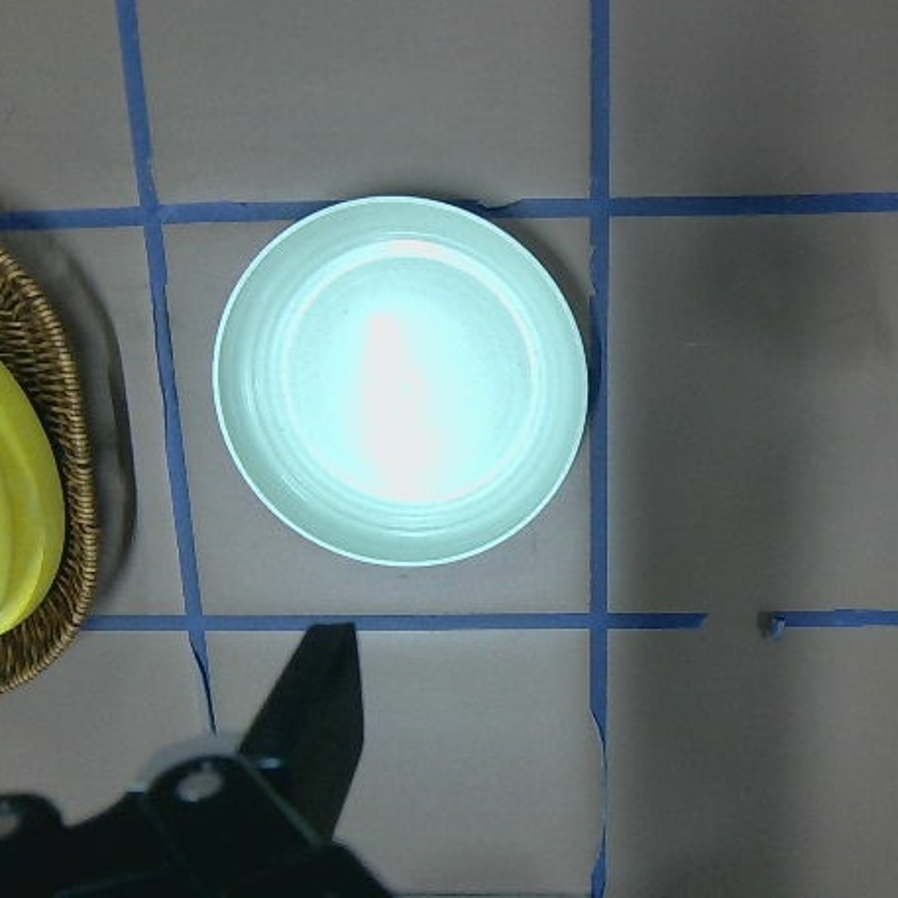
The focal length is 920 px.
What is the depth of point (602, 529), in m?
0.521
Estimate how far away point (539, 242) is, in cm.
48.3
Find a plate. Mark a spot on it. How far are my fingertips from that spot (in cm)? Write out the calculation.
Where the fingertips would meet: at (634, 646), depth ≈ 15.9 cm
Plate: at (401, 366), depth ≈ 49.4 cm
Ahead = object depth − fingertip depth = 49.4 − 15.9 = 33.5 cm
Right of the fingertips ≈ -10.1 cm
Down from the fingertips ≈ -6.9 cm
Straight-line distance = √(ahead² + right² + down²) = √(33.5² + (-10.1)² + (-6.9)²) = 35.7 cm
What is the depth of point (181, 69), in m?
0.465
